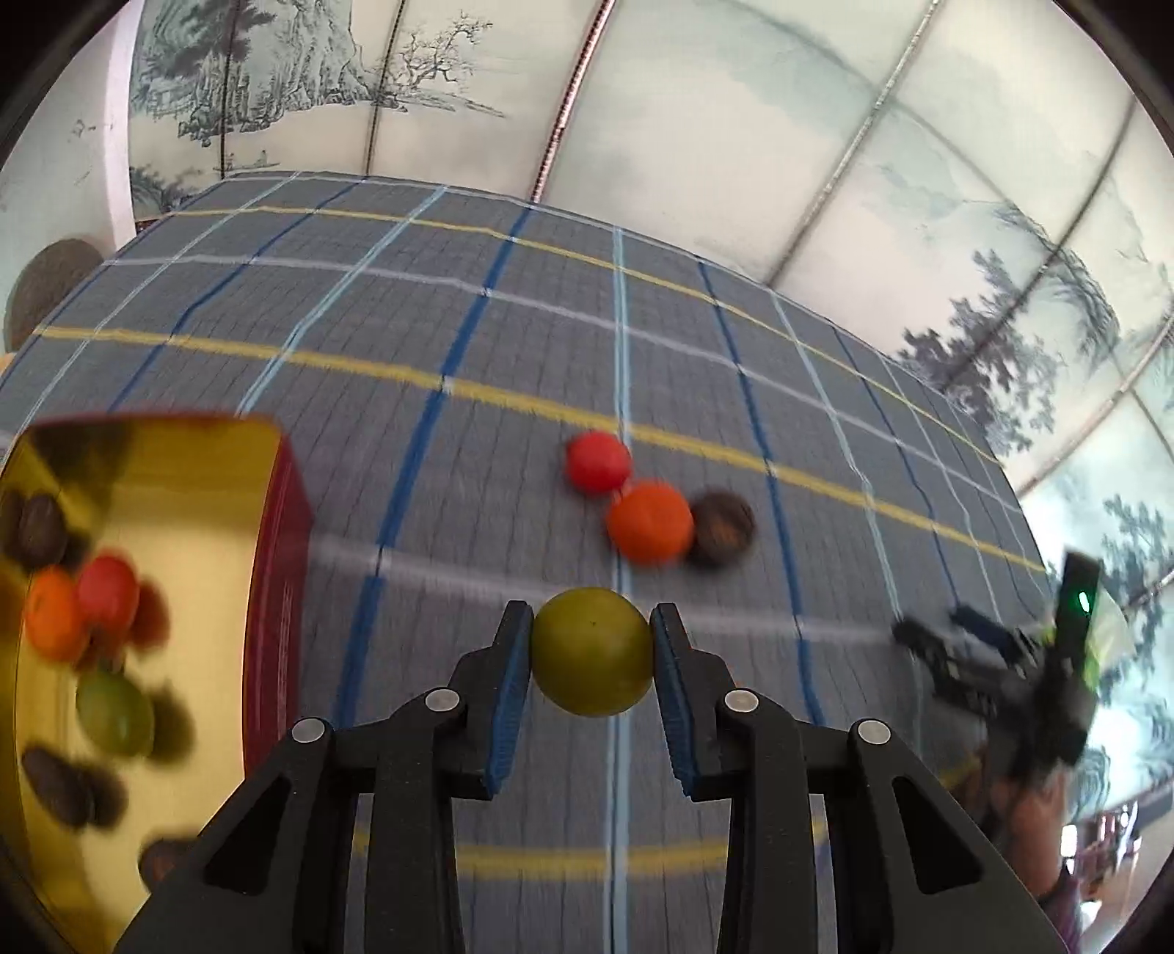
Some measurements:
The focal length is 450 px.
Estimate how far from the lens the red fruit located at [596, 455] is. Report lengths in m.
0.211

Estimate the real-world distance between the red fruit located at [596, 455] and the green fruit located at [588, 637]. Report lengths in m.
0.121

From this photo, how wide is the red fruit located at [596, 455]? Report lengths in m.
0.031

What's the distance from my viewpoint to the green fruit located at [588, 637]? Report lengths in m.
0.102

